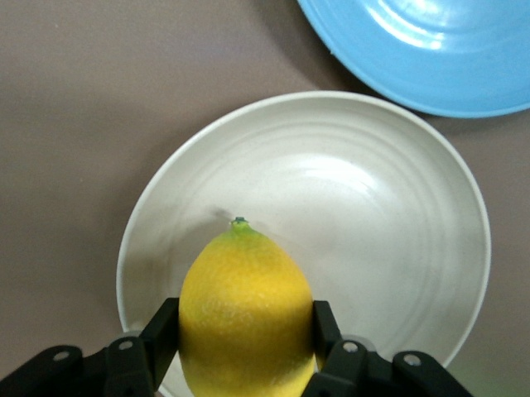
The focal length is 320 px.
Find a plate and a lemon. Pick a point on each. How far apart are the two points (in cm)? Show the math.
Plate: pixel (364, 215), depth ≈ 18.5 cm
Lemon: pixel (246, 314), depth ≈ 12.3 cm
Gap in the image plane ≈ 7.3 cm
Depth gap = 18.5 − 12.3 = 6.2 cm
Total distance = √(gap in the image plane² + depth gap²) = √(7.3² + 6.2²) = 9.6 cm
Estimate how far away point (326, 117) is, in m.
0.159
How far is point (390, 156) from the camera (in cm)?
17.1
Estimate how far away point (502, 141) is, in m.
0.185
